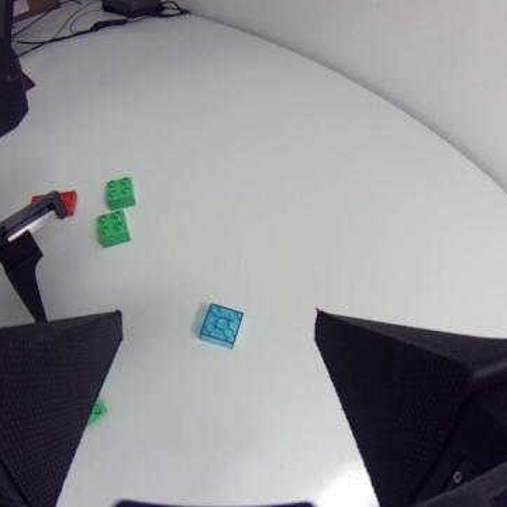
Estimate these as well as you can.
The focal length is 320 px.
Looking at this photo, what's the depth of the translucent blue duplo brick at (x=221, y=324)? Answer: 10.8 in
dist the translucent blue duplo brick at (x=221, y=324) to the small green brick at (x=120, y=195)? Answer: 7.4 in
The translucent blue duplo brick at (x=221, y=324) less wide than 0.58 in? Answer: no
